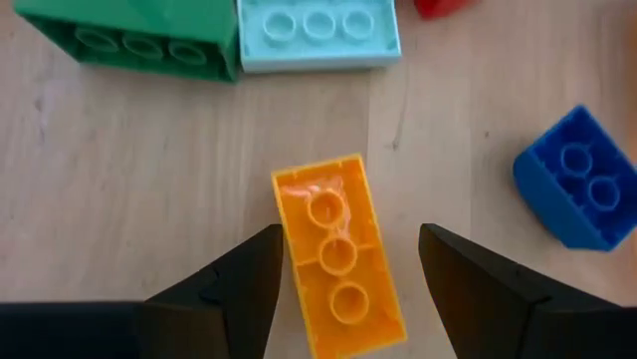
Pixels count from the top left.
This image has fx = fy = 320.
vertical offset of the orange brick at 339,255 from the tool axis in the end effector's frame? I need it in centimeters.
Just 0.4 centimeters down.

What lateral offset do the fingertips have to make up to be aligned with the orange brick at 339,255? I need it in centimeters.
That's 0.4 centimeters left.

